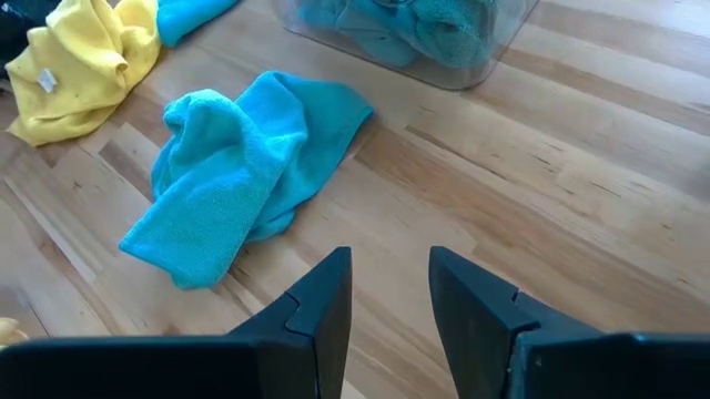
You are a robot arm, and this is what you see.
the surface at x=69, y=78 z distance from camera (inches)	15.1
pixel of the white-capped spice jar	Not in this picture.
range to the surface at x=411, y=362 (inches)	9.2
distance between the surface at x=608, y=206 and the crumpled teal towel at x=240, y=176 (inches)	9.9
